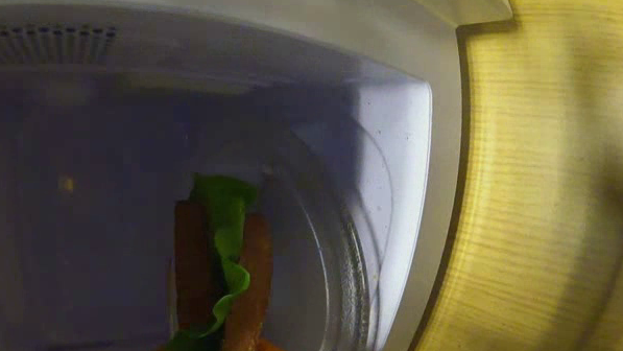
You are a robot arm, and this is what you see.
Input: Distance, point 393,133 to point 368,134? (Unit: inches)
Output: 0.5
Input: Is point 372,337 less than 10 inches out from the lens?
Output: yes
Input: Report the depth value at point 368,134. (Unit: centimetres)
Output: 13.9
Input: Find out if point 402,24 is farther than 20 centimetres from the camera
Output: no
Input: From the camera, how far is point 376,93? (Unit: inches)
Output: 5.3
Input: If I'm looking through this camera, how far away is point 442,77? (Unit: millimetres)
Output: 125
